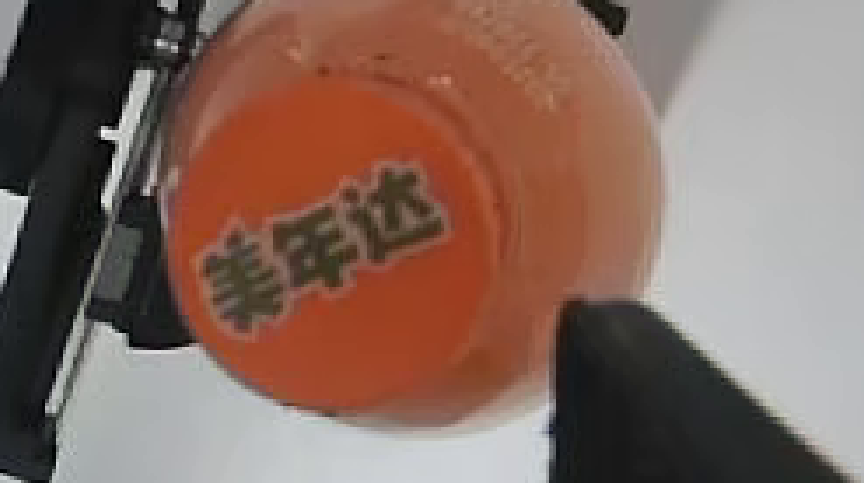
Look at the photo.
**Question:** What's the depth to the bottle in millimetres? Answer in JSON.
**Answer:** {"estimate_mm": 150}

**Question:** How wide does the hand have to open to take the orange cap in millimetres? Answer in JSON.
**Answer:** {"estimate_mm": 30}

